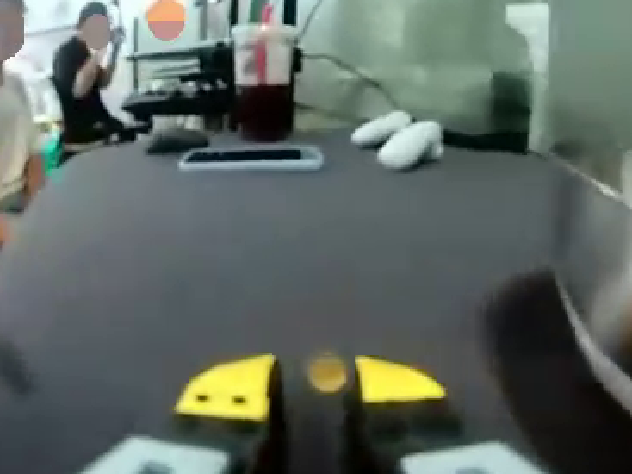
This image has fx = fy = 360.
Compare the dark grey table seen at <264, 242> with the small orange QQ candy seen at <326, 374>: which one is closer to the camera?
A) the dark grey table B) the small orange QQ candy
B)

Length of the straight line joining the spot at pixel <161, 111> and the small orange QQ candy seen at <326, 374>?
A) 171.9 centimeters B) 319.8 centimeters C) 92.5 centimeters D) 49.7 centimeters
A)

Is the spot at pixel <238, 280> less than 50 centimeters out from the lens?
A) Yes B) No
A)

Camera distance of the spot at pixel <161, 111>?
A) 71.1 centimeters B) 32.8 centimeters C) 154.2 centimeters
C)

please estimate depth for the spot at pixel <570, 112>
A) 22.2 centimeters B) 46.1 centimeters C) 96.1 centimeters
B)

Camera distance of the spot at pixel <322, 243>?
A) 24.0 centimeters B) 136.6 centimeters C) 76.5 centimeters D) 42.8 centimeters
A)

At what distance from the camera does the spot at pixel <111, 362> appear?
A) 8.6 centimeters B) 13.1 centimeters
B)

I want the one farther from the camera, the spot at pixel <607, 330> or the spot at pixel <264, 166>.
A) the spot at pixel <264, 166> B) the spot at pixel <607, 330>
A)

